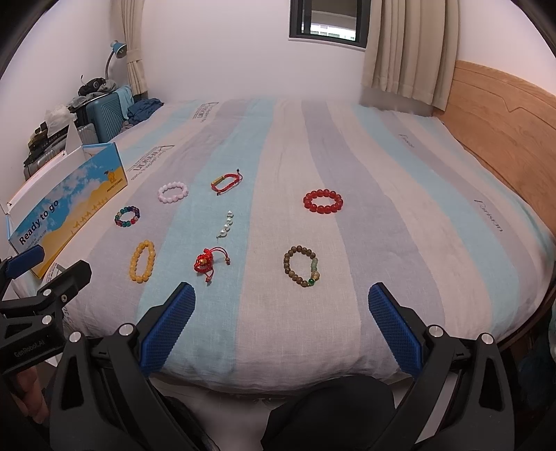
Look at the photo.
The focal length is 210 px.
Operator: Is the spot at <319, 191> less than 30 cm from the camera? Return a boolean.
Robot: False
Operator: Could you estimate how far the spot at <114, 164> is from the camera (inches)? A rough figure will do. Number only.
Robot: 15
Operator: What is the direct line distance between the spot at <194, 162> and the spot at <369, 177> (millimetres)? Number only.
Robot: 469
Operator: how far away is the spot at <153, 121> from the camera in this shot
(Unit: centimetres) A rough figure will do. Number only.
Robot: 93
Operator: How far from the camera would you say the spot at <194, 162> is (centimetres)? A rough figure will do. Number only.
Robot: 54
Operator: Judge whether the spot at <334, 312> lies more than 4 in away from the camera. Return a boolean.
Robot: True
